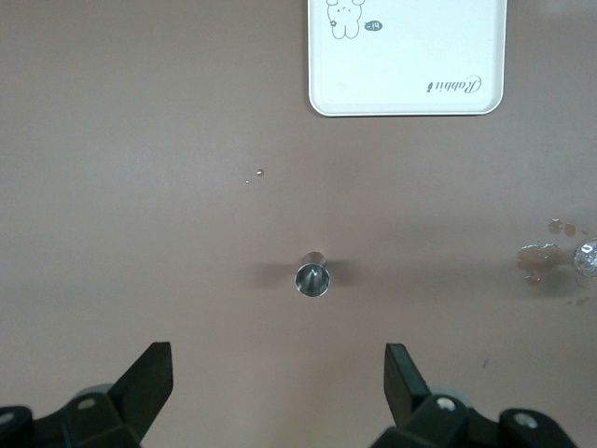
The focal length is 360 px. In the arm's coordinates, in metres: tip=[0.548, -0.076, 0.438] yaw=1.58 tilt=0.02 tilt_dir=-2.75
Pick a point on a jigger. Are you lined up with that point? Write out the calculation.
Jigger: at (312, 276)
Spot straight below the gripper: (298, 248)
Gap right in the image ≈ 0.022 m
Gap up in the image ≈ -0.026 m
Image right, in the arm's axes = (cos(yaw), sin(yaw)) = (cos(1.58), sin(1.58)) = (-0.009, 1.000)
Image up, in the arm's axes = (-sin(yaw), cos(yaw)) = (-1.000, -0.009)
Move = gap right × image right + gap up × image up = 0.022 × (-0.009, 1.000) + (-0.026) × (-1.000, -0.009) = (0.026, 0.022) m
New position = tip + move = (0.548, -0.076) + (0.026, 0.022) = (0.574, -0.054) m
Length of the move = √(0.026² + 0.022²) = 0.034 m
Lined up (within 0.02 m)? 0.034 ≥ 0.02, so no
